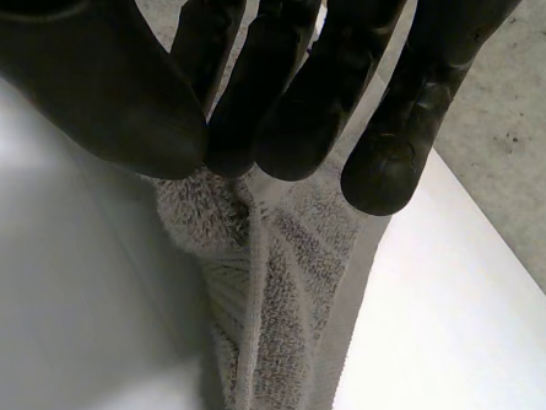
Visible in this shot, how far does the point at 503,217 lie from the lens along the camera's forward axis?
608mm

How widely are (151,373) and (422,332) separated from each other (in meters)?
0.193

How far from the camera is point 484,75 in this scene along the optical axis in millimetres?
602

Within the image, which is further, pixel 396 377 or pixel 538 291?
pixel 538 291

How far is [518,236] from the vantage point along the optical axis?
603mm

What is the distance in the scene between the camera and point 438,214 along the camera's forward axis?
477mm

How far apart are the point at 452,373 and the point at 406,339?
40mm

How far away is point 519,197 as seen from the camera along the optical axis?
598 mm

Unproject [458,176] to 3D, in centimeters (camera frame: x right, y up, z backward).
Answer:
(22.9, 3.6, -62.7)

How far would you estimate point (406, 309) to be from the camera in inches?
11.98

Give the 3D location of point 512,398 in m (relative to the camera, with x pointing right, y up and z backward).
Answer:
(0.160, -0.130, -0.336)

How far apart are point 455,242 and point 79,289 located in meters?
0.383

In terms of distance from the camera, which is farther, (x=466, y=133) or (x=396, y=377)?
(x=466, y=133)

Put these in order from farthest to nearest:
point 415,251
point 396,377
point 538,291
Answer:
1. point 538,291
2. point 415,251
3. point 396,377

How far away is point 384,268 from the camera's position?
1.042ft

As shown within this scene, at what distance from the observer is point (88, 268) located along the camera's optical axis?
0.168 meters

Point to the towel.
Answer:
(280, 307)

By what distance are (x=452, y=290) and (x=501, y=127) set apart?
30.1 cm
